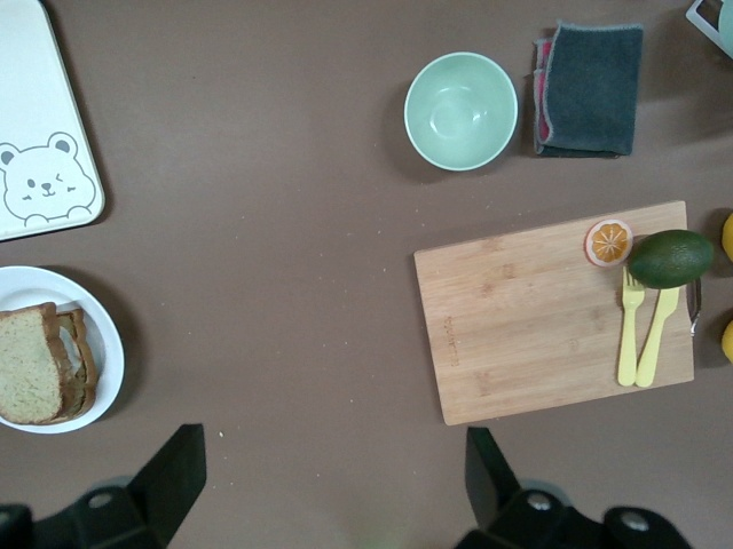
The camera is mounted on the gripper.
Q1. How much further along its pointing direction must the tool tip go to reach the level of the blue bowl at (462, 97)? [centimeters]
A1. I'd say 35.9 centimeters.

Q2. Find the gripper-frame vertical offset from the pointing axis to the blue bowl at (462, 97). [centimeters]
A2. You'd move 22.1 centimeters up.

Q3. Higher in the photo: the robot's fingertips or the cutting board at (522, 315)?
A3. In the photo, the cutting board at (522, 315) appears higher than the robot's fingertips.

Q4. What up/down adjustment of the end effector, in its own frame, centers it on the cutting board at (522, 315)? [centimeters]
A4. You'd move 3.4 centimeters down.

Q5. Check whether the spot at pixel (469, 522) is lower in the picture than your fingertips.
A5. Yes.

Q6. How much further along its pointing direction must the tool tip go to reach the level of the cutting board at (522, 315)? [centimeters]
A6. I'd say 38.8 centimeters.

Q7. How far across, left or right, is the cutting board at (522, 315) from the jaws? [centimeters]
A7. From here, 20.7 centimeters to the right.

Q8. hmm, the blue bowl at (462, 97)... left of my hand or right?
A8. Confirmed: right.

